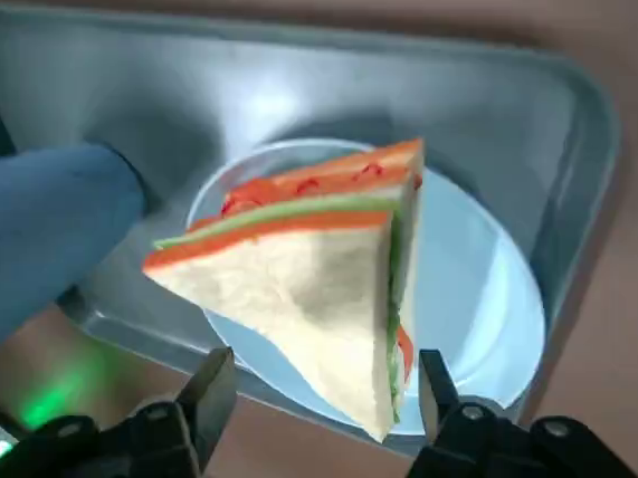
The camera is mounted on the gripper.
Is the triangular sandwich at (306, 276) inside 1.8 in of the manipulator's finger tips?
Yes

